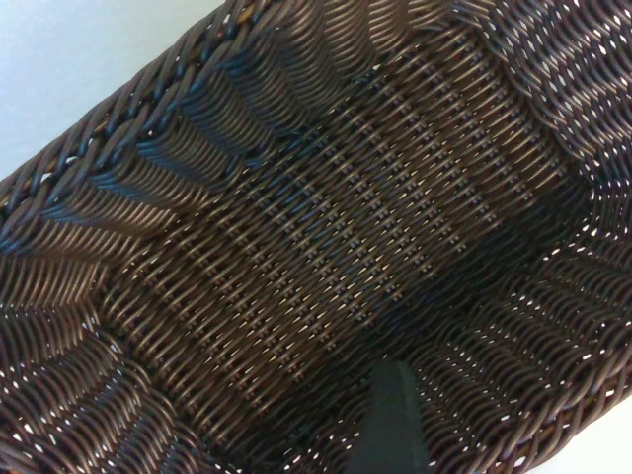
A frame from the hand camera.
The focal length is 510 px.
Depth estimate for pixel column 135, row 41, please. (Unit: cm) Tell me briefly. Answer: The depth of pixel column 135, row 41 is 27.4 centimetres.
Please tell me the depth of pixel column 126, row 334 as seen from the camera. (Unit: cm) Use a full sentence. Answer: The range from the camera to pixel column 126, row 334 is 28.3 centimetres.
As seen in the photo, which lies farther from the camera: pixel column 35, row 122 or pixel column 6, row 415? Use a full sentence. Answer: Between pixel column 35, row 122 and pixel column 6, row 415, the object deeper in the scene is pixel column 35, row 122.
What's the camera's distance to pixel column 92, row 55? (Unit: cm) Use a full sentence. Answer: Looking through the camera, pixel column 92, row 55 is about 27.4 centimetres away.
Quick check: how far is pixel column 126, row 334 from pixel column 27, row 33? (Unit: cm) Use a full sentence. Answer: The vector from pixel column 126, row 334 to pixel column 27, row 33 has a length of 16.8 centimetres.
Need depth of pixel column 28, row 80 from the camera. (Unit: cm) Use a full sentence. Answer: Seen from the camera, pixel column 28, row 80 lies at a depth of 27.3 centimetres.
